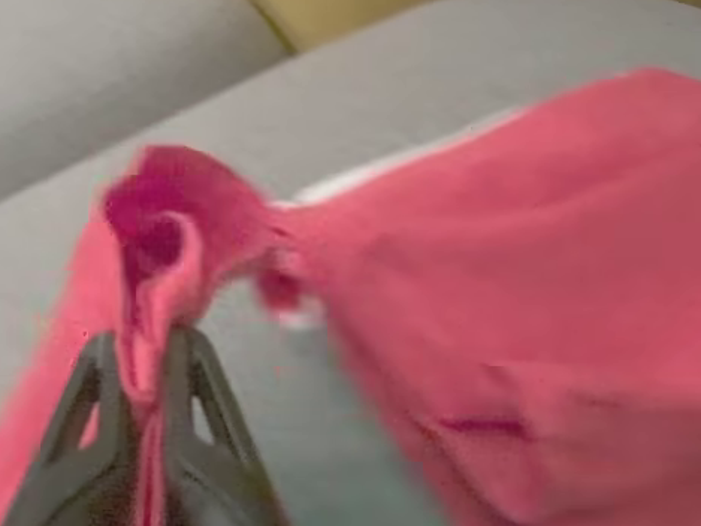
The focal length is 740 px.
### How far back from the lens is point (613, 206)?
200 mm

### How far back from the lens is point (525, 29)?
376 mm

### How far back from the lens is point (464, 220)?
194 mm

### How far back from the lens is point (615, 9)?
387 mm

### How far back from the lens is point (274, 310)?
216 mm

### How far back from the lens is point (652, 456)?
157 mm

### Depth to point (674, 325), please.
176 mm

